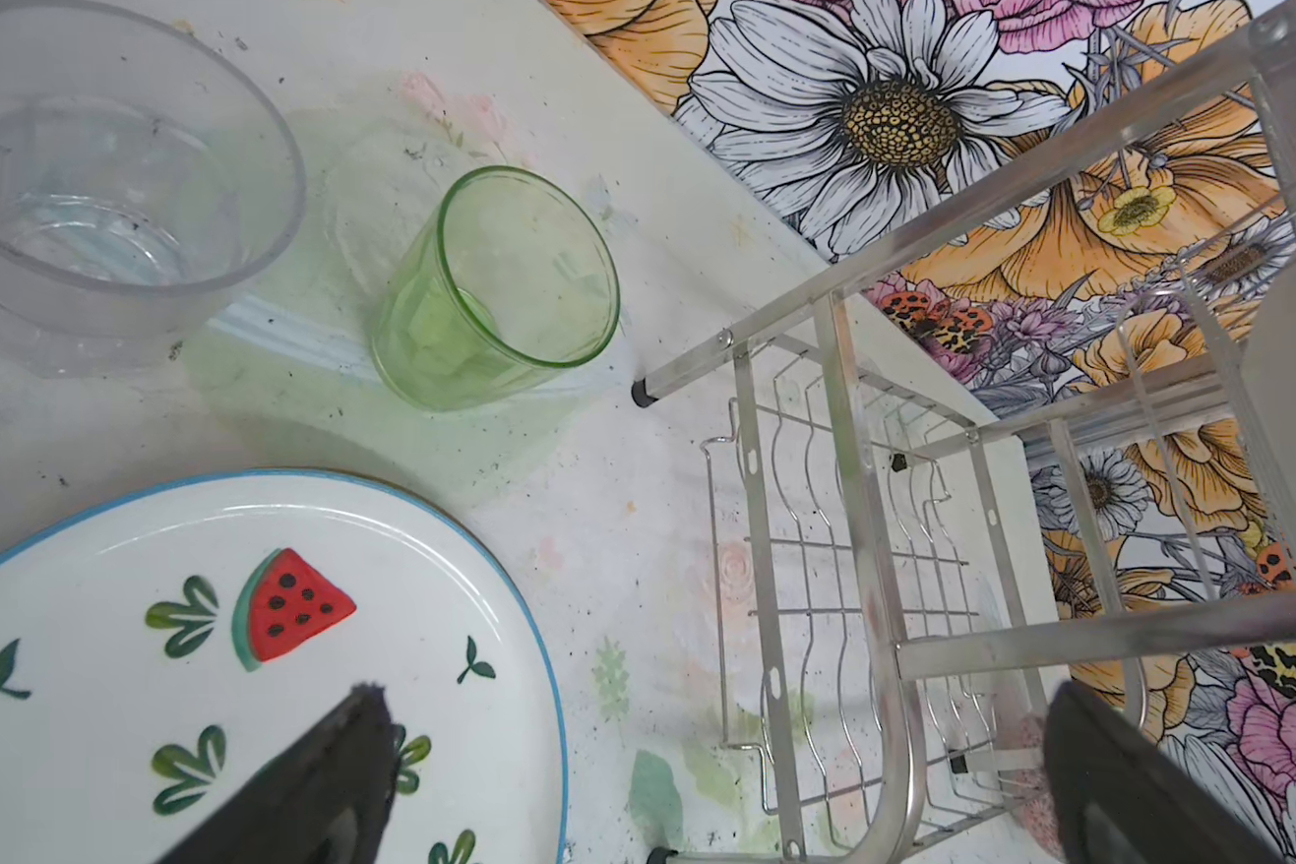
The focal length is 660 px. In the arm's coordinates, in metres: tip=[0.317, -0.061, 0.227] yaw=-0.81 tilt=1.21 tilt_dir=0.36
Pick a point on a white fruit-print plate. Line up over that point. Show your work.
White fruit-print plate: pixel (68, 709)
Spot straight below the gripper: (248, 782)
Error right in the picture ~ -0.055 m
Error up in the picture ~ 0.015 m
Picture right, in the arm's axes = (cos(yaw), sin(yaw)) = (cos(-0.81), sin(-0.81)) = (0.689, -0.724)
Picture up, in the arm's axes = (-sin(yaw), cos(yaw)) = (0.724, 0.689)
Move = error right * picture right + error up * picture up = -0.055 * (0.689, -0.724) + 0.015 * (0.724, 0.689) = (-0.027, 0.050) m
Goal = tip + move = (0.317, -0.061) + (-0.027, 0.050) = (0.290, -0.011) m
Length of the move = sqrt((-0.027)**2 + 0.050**2) = 0.057 m
Already lined up (within 0.02 m)? 0.057 >= 0.02, so no
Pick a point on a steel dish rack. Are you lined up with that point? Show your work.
Steel dish rack: pixel (888, 746)
Spot straight below the gripper: (248, 782)
Error right in the picture ~ 0.163 m
Error up in the picture ~ 0.009 m
Picture right, in the arm's axes = (cos(yaw), sin(yaw)) = (cos(-0.81), sin(-0.81)) = (0.689, -0.724)
Picture up, in the arm's axes = (-sin(yaw), cos(yaw)) = (0.724, 0.689)
Move = error right * picture right + error up * picture up = 0.163 * (0.689, -0.724) + 0.009 * (0.724, 0.689) = (0.119, -0.112) m
Goal = tip + move = (0.317, -0.061) + (0.119, -0.112) = (0.436, -0.173) m
Length of the move = sqrt(0.119**2 + (-0.112)**2) = 0.163 m
Lined up (within 0.02 m)? 0.163 >= 0.02, so no
